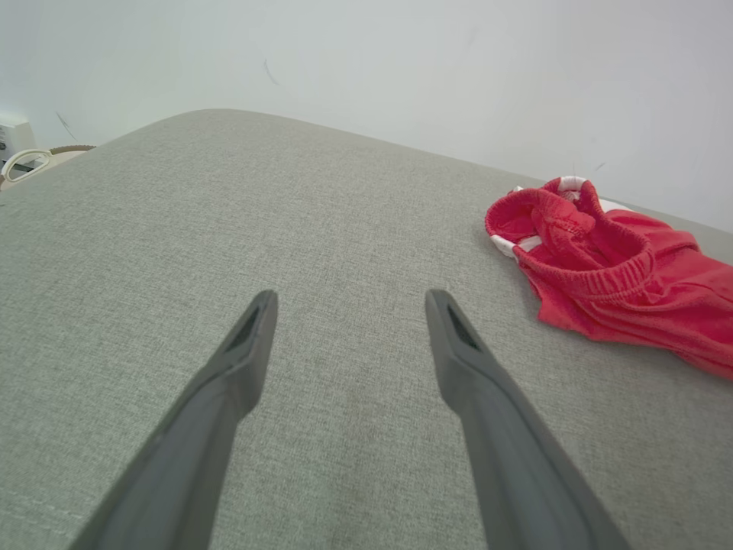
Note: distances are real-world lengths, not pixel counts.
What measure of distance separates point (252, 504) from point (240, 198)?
8.00 inches

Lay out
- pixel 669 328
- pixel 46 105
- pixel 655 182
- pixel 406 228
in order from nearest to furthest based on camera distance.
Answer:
pixel 669 328 < pixel 406 228 < pixel 655 182 < pixel 46 105

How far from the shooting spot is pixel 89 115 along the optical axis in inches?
26.13

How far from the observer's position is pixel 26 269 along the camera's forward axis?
0.643ft

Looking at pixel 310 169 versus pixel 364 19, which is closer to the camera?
pixel 310 169

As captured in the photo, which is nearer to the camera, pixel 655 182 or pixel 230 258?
pixel 230 258

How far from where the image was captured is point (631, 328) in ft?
0.681

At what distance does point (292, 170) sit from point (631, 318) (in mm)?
262

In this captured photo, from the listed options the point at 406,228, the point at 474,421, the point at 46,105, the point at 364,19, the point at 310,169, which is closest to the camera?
the point at 474,421

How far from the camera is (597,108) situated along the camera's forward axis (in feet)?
1.772

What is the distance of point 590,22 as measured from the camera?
484 mm

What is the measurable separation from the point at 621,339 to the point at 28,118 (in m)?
1.025

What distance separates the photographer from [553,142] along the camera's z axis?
576 mm

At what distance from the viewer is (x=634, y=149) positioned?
1.852ft

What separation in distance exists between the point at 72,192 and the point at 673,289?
392mm

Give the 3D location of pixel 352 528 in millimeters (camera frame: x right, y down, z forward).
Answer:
(-6, 96, 142)

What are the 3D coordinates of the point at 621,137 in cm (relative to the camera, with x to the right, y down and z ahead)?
(37.7, -20.5, 55.7)

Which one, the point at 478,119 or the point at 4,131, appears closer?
the point at 478,119

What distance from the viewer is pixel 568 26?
49.1cm

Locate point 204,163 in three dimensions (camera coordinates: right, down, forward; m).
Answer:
(-0.142, -0.096, 0.310)

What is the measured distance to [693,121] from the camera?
1.739ft

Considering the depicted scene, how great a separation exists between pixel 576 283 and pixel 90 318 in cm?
25.8

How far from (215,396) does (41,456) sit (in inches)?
5.25
